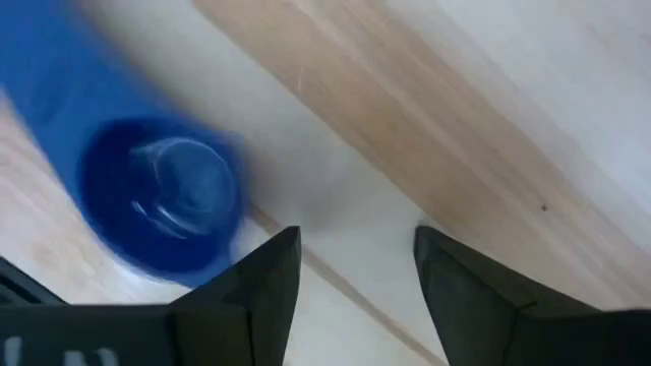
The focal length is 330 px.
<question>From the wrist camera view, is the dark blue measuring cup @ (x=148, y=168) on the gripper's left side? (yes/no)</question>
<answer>yes</answer>
